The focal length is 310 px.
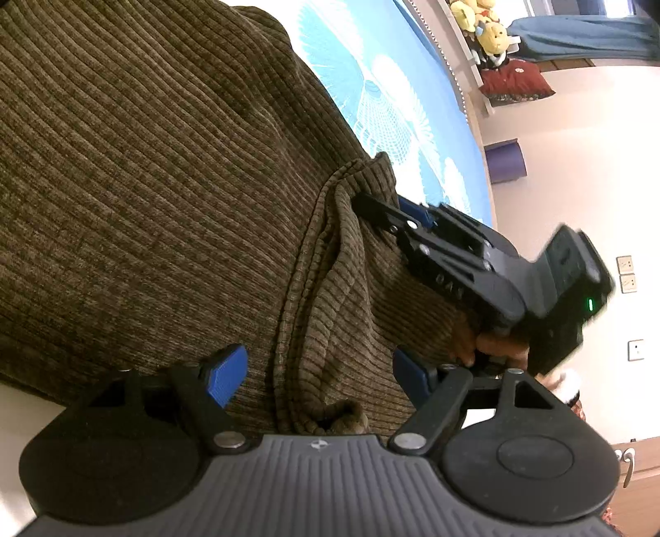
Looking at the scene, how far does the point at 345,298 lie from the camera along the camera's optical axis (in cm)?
19.3

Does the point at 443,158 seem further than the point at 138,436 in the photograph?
Yes

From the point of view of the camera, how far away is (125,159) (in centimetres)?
10.3

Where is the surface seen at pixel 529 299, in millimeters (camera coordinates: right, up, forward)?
(151, -18, 188)

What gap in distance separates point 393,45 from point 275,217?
549mm

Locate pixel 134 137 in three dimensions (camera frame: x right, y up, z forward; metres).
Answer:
(-0.082, 0.060, 0.105)

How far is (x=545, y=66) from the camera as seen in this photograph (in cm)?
127.0

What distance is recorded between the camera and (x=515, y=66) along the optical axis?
109.3 cm

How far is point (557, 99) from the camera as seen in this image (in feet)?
3.48

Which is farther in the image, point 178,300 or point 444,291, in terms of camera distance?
point 444,291

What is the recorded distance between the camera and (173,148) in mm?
121

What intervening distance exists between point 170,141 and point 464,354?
0.25m

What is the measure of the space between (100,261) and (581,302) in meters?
0.27

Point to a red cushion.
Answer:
(515, 82)

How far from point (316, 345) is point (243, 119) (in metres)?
0.13

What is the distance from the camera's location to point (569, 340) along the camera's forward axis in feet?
0.55

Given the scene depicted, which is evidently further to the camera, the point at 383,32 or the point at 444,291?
the point at 383,32

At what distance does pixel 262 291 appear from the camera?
161 mm
